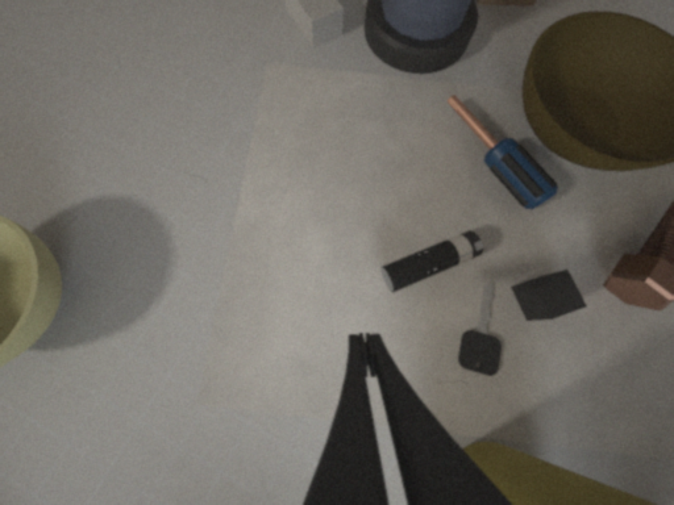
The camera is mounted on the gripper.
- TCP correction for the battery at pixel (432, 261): right by 48 mm, up by 26 mm
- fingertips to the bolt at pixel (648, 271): 182 mm
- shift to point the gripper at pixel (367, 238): right by 10 mm, up by 39 mm
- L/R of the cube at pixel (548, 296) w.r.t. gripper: right
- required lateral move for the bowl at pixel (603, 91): right
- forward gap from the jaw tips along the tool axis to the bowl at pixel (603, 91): 129 mm
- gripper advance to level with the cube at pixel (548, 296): 53 mm
